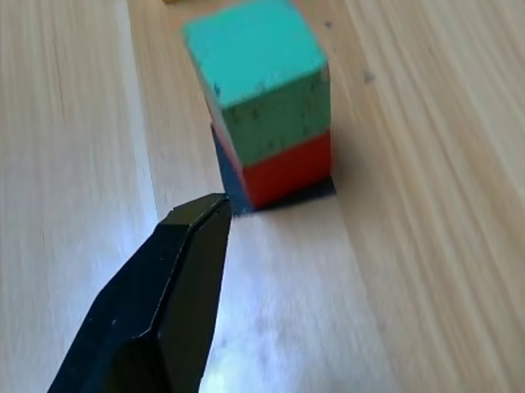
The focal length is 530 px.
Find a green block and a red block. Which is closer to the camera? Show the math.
Green block: at (259, 59), depth ≈ 18.3 cm
Red block: at (300, 165), depth ≈ 22.7 cm
Depths: 18.3 < 22.7
Closer to the camera: green block
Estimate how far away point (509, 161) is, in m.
0.244
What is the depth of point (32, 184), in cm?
24.6
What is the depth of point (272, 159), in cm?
21.2
